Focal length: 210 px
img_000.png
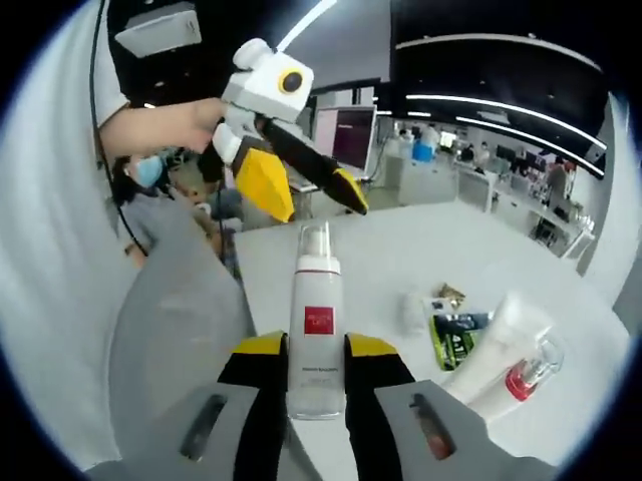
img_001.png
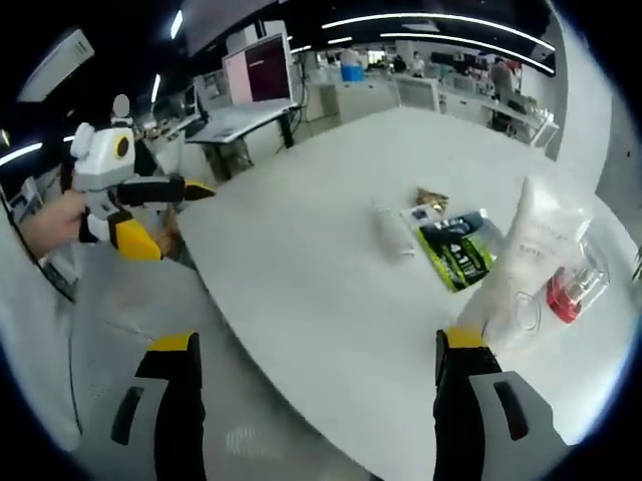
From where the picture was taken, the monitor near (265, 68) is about 19 inches away.
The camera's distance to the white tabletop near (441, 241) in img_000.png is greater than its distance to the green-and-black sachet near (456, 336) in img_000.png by 12 inches.
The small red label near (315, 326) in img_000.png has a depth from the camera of 4 inches.
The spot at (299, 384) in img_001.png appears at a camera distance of 7 inches.
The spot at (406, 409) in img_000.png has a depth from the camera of 2 inches.
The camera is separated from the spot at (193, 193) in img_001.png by 10 inches.
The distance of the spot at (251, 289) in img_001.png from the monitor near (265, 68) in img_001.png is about 25 inches.
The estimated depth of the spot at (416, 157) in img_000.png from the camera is 108 inches.
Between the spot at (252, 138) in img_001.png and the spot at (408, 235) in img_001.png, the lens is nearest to the spot at (408, 235) in img_001.png.
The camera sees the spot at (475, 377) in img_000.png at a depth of 5 inches.
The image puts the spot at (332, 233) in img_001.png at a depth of 13 inches.
